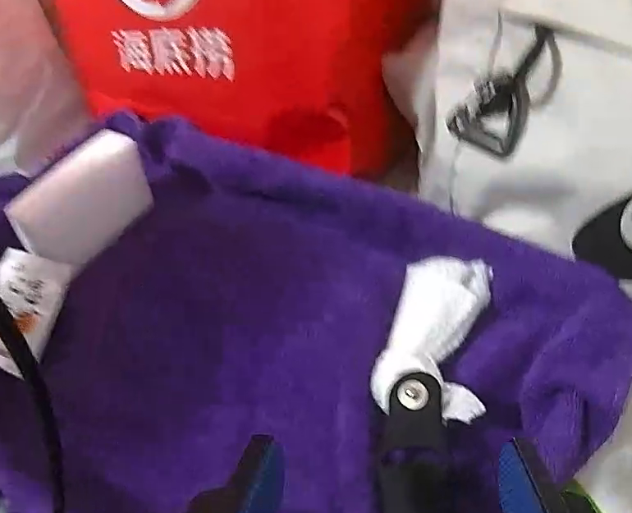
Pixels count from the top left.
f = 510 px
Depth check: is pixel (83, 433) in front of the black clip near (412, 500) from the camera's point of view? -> no
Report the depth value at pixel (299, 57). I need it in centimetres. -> 23.6cm
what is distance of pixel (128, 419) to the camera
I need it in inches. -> 8.0in
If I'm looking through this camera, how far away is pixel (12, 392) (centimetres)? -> 21.5cm
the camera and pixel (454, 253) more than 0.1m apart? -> yes
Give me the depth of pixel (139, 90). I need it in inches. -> 12.0in
